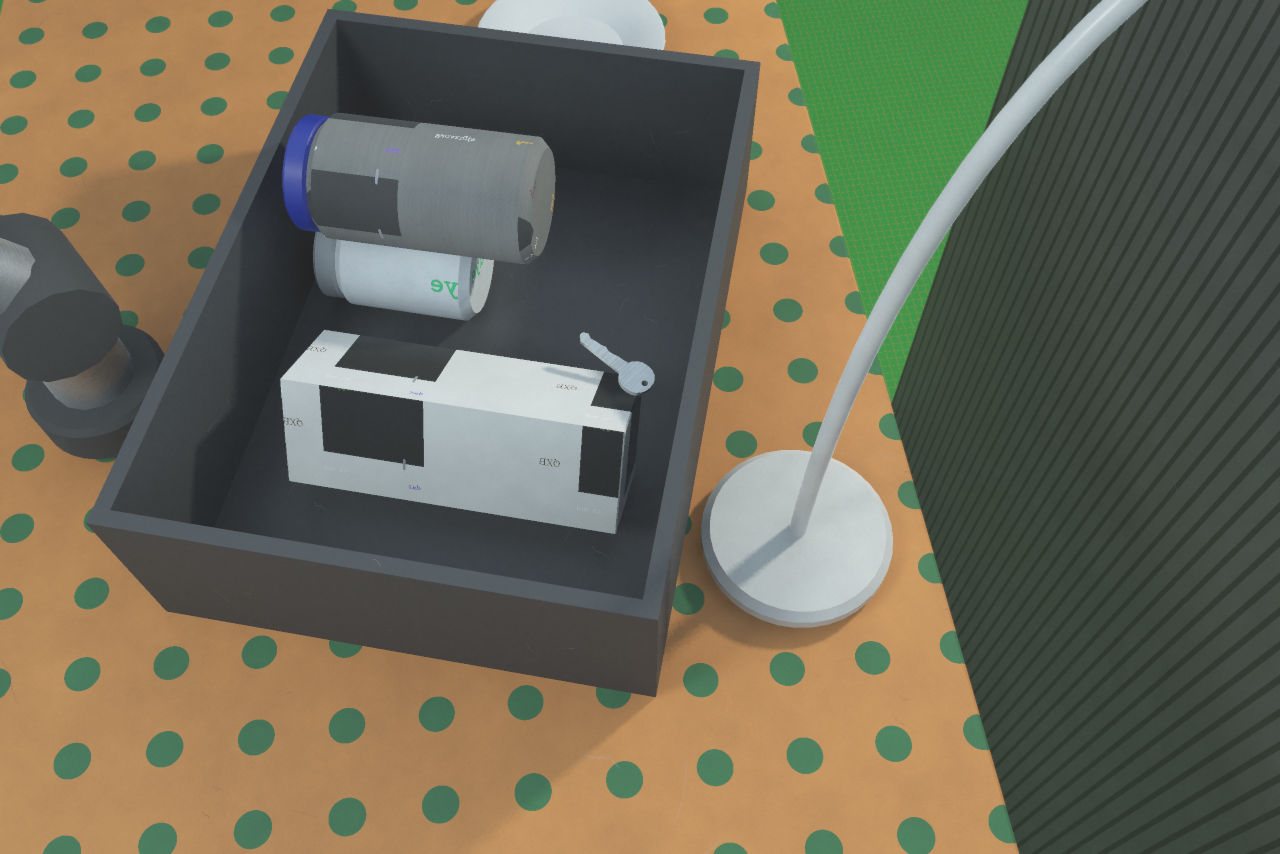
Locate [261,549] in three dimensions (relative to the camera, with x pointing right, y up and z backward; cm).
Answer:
(-19.3, -6.2, -59.9)

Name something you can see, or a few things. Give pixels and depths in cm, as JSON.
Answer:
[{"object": "jar", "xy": [420, 186], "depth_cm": 69.0}, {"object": "key", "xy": [626, 371], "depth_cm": 70.0}]

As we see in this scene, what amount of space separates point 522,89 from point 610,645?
41.5 cm

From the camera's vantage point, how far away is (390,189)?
0.693m

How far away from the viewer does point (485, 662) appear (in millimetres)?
683

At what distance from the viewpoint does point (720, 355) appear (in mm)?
805

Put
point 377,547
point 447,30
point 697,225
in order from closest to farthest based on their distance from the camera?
point 377,547, point 447,30, point 697,225

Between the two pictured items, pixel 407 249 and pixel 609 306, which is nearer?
pixel 407 249

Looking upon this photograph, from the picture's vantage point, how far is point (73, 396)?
2.392 ft

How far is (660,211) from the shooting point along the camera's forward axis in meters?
0.868

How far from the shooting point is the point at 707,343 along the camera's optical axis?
2.178 ft

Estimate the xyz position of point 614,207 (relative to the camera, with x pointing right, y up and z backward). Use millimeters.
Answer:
(-19, 162, -870)

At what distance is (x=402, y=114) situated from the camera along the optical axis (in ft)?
2.858

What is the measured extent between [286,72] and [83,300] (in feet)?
1.177

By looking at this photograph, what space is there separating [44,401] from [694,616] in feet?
1.419

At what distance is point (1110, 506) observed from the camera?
114.8 centimetres

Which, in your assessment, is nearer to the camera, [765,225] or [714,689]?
[714,689]

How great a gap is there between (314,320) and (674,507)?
0.340 m
